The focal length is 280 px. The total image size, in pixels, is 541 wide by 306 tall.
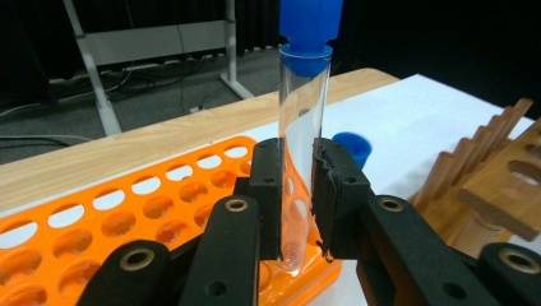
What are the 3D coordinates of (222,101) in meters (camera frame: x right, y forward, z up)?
(-0.286, 1.656, 0.312)

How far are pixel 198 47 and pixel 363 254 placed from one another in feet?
5.702

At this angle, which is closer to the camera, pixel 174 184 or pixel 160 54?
pixel 174 184

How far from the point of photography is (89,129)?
1365 mm

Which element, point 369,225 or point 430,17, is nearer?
point 369,225

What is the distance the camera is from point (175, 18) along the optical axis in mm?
1754

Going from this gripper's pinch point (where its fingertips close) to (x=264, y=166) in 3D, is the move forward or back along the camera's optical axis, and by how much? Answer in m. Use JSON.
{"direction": "back", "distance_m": 0.029}

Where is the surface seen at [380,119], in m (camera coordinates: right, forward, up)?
(0.144, 0.361, 0.045)

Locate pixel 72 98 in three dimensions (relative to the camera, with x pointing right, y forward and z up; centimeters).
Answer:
(-113.2, 156.8, 31.3)

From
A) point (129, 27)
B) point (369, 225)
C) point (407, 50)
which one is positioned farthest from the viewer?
point (129, 27)

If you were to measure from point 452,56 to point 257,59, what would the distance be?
1562 mm

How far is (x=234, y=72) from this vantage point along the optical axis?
68.47 inches

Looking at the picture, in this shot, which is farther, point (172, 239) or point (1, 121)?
point (1, 121)

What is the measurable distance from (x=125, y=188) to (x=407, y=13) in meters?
1.198

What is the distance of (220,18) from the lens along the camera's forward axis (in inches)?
77.74

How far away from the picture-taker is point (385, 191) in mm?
258

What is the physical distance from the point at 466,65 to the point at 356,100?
71.8cm

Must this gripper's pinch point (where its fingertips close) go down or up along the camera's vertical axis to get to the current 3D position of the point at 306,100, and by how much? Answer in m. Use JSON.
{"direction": "up", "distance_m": 0.020}

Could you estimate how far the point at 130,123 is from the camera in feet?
4.662

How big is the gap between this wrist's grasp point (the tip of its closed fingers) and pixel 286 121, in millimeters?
45

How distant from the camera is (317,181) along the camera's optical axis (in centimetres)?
8.8

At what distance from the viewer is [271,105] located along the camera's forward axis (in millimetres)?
413

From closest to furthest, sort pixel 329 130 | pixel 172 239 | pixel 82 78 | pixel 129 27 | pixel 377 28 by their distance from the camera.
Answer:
pixel 172 239 < pixel 329 130 < pixel 377 28 < pixel 129 27 < pixel 82 78

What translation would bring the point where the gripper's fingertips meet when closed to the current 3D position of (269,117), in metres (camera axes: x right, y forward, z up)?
(-0.010, 0.272, 0.057)

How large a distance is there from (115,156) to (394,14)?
3.856 feet

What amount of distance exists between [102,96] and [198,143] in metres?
1.351

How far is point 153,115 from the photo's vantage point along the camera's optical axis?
1.493m
